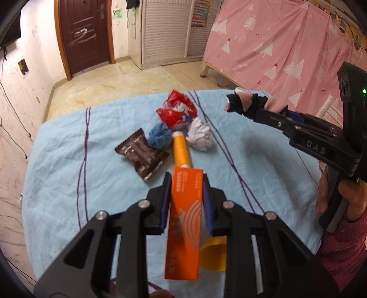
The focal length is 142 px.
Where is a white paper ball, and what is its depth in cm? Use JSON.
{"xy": [199, 136], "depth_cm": 18.3}
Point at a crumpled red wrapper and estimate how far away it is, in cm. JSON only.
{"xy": [176, 110], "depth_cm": 19.3}
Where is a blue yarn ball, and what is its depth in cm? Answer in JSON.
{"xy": [159, 135], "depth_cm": 16.9}
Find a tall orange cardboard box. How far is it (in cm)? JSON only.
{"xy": [185, 227], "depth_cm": 8.6}
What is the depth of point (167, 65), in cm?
193.8
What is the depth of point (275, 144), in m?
0.227
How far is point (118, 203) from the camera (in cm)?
13.8
